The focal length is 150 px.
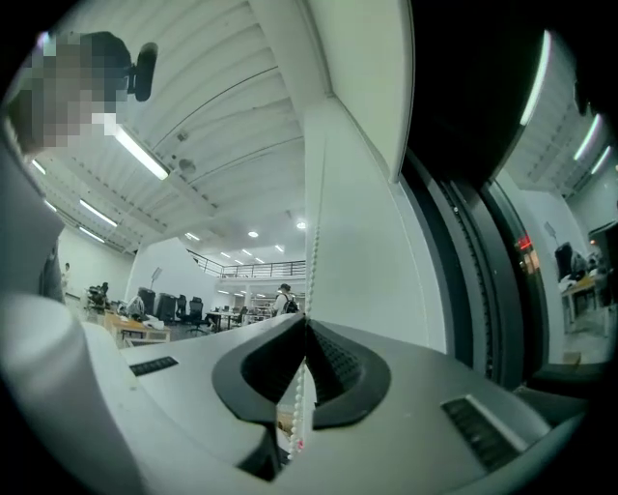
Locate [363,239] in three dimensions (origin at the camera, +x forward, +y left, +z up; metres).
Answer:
(0.283, -0.119, 0.015)

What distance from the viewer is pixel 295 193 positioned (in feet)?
6.191

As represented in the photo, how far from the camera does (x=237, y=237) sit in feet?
12.042

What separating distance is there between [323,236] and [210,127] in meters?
1.674

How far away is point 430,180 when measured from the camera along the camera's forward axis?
0.716 ft

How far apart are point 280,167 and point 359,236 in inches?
64.90

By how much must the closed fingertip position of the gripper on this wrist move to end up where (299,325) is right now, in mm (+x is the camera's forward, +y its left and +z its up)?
(-13, -4, -2)

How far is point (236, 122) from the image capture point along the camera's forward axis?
3.459ft

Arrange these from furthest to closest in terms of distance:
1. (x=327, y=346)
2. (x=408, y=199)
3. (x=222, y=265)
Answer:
(x=222, y=265), (x=408, y=199), (x=327, y=346)

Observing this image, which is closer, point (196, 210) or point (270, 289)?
point (196, 210)

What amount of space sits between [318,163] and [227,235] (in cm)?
385.2

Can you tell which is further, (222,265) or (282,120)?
(222,265)

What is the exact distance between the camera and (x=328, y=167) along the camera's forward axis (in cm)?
39.0

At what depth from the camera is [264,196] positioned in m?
1.995

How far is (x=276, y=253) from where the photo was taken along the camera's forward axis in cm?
401.1

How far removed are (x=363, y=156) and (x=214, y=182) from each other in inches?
80.01

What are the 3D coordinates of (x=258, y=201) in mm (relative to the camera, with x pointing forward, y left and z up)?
(2002, 670, 648)

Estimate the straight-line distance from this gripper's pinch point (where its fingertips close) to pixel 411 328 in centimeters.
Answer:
20.8

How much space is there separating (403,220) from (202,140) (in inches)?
74.52

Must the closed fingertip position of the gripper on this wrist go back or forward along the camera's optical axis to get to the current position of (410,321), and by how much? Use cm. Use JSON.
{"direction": "forward", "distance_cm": 8.2}

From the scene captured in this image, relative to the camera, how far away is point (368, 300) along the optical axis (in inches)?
9.19

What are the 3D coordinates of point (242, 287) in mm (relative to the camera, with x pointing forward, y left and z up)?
(4280, 1939, -1291)

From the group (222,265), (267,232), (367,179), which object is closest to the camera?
(367,179)

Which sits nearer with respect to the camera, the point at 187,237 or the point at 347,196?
the point at 347,196

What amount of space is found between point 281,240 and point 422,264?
3.511 m

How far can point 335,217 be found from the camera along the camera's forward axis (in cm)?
32.2

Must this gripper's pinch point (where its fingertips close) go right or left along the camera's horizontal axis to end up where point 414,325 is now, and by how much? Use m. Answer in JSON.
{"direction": "right", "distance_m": 0.183}
